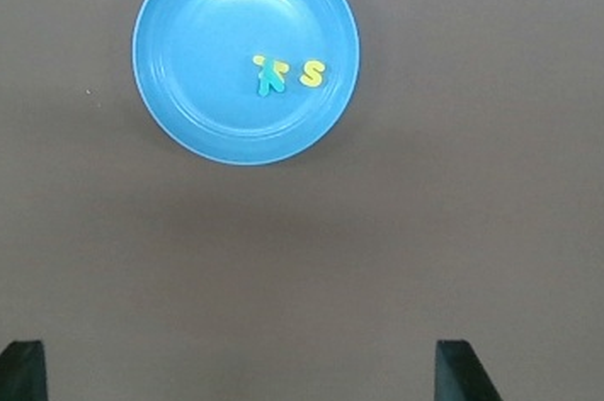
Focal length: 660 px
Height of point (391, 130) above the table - 0 mm
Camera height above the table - 600 mm
